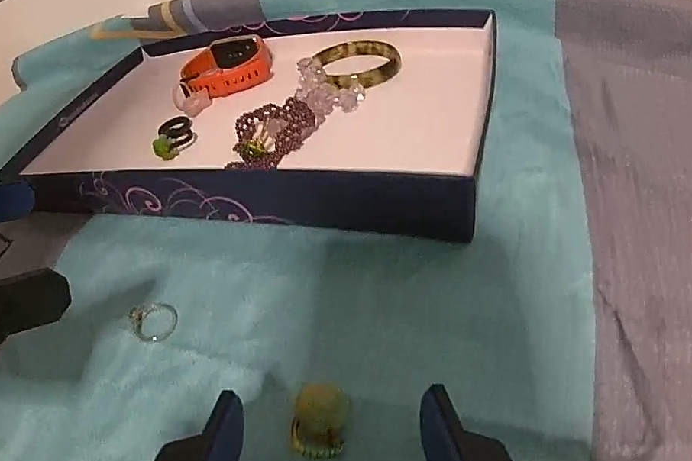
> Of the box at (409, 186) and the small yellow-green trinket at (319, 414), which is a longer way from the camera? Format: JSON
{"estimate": "box"}
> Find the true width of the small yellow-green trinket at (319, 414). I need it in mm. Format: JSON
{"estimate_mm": 16}
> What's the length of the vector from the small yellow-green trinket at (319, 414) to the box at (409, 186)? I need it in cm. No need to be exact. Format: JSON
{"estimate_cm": 8}
